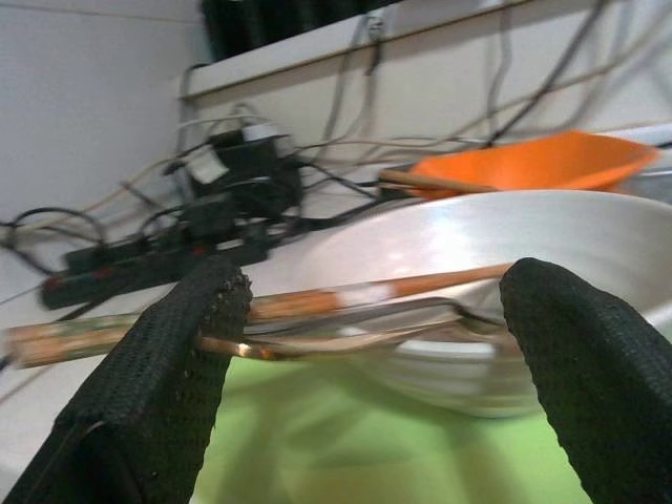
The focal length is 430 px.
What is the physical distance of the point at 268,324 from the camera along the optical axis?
4.63 inches

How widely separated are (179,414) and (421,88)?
1.956ft

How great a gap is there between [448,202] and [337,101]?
0.453 meters

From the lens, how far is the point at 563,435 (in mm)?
78

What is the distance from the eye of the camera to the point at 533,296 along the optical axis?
0.282ft

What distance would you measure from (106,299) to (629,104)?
63.9 centimetres

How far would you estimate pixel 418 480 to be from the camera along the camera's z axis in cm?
15.1

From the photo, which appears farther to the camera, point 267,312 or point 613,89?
point 613,89

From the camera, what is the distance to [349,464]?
0.164 m

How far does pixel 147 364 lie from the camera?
0.063 metres

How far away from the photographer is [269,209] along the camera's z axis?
0.555 meters

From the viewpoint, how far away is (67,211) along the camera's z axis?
552 millimetres

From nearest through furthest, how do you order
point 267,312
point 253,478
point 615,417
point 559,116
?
point 615,417 → point 267,312 → point 253,478 → point 559,116

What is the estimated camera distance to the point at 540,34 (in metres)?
0.499

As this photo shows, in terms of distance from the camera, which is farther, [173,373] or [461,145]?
[461,145]

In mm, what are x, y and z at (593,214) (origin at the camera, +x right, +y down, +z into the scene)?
(122, -18, 200)

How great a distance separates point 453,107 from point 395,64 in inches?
4.08

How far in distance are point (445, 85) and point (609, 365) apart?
1.875 ft

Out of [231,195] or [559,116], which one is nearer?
[231,195]

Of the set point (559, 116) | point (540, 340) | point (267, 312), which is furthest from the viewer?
point (559, 116)

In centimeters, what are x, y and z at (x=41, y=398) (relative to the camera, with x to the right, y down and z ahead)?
(-19.9, 9.8, 28.2)

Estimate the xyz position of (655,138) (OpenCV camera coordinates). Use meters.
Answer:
(0.374, -0.134, 0.493)

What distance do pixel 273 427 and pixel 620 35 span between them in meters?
0.552
